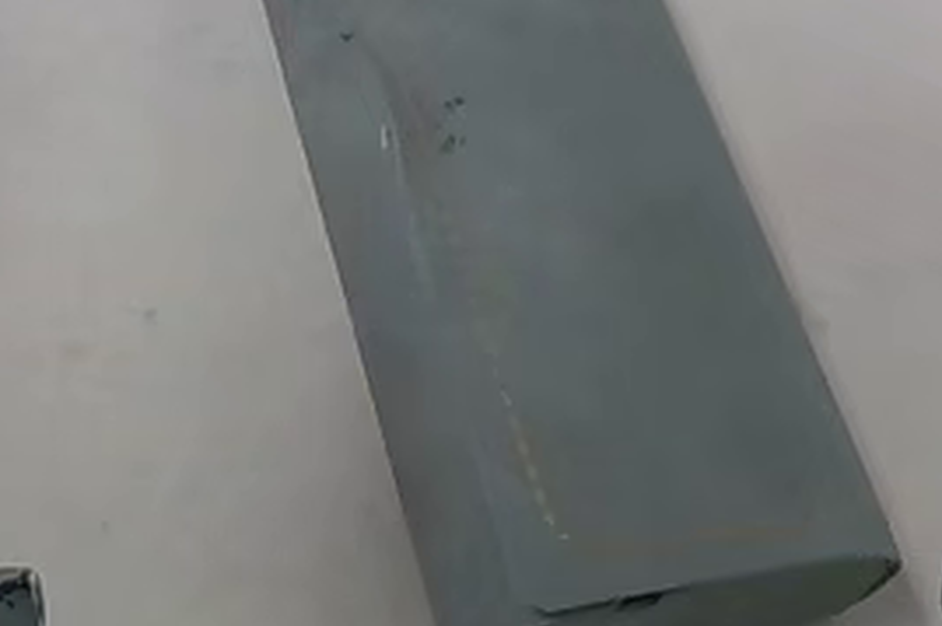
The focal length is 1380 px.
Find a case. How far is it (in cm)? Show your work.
Position in the image: (548, 330)
Endpoints: (328, 230), (716, 122)
Span in pixels = √((716 - 328)² + (230 - 122)²) = 403 px
True span ≈ 5.5 cm
Depth = focal length · true span / span in pixels = 1380 · 5.5 / 403 = 18.8 cm
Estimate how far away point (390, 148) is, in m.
0.185
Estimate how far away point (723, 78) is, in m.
0.219
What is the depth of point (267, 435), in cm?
18.6
